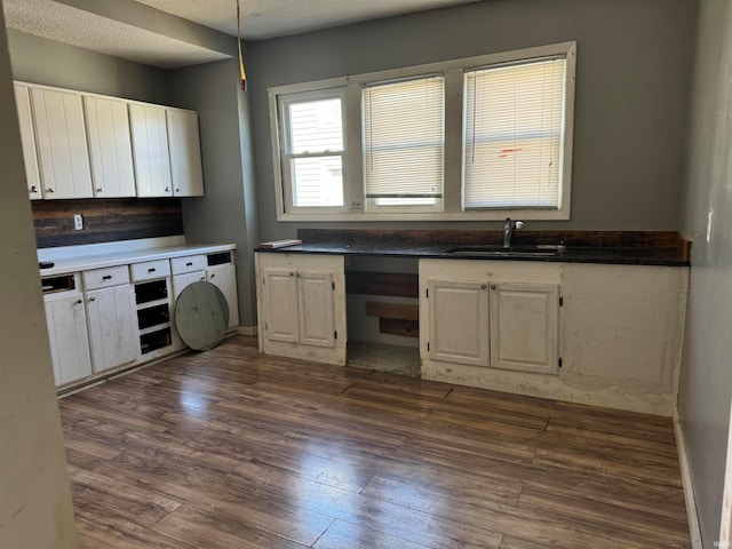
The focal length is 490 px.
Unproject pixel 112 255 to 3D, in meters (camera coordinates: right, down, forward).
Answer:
(-2.05, -0.15, 3.99)

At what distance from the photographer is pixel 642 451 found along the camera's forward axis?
2.47 metres

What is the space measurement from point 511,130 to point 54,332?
3499 mm

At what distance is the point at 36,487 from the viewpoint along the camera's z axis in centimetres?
157

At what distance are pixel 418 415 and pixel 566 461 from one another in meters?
0.87

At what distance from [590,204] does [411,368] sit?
68.7 inches

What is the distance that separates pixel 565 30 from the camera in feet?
11.1

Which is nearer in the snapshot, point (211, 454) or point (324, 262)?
point (211, 454)

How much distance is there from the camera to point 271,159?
468 centimetres

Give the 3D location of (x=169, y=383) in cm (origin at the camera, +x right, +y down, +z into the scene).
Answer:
(-143, 80, 360)

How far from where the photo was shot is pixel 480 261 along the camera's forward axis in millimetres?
3223

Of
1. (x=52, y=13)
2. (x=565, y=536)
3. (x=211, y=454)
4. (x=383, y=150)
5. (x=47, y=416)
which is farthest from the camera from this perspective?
(x=383, y=150)

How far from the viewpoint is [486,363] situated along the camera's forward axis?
10.8 feet

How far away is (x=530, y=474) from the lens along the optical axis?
2.30m

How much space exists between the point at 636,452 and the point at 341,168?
10.1ft

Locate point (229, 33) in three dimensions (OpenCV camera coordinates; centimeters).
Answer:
(-121, -213, 436)

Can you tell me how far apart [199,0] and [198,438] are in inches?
119

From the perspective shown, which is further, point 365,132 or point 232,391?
point 365,132

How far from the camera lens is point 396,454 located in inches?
99.0

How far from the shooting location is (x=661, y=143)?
3209 millimetres

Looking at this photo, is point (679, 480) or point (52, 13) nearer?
point (679, 480)

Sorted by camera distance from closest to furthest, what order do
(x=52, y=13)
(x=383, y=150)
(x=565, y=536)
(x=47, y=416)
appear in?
(x=47, y=416)
(x=565, y=536)
(x=52, y=13)
(x=383, y=150)

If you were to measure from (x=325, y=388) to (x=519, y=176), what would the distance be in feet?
6.90
